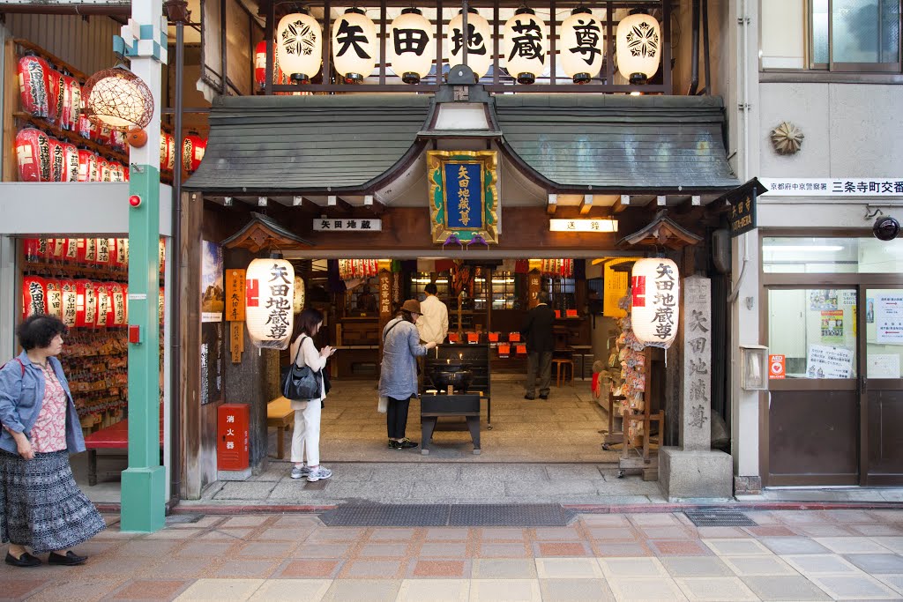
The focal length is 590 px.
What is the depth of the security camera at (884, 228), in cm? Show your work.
Endpoints: (872, 228), (900, 228)
Real size ≈ 35.3 cm
Size in pixels = 900 - 872 = 28 px
Depth = focal length * real size / size in pixels = 590 * 35.3 / 28 = 743.8 cm
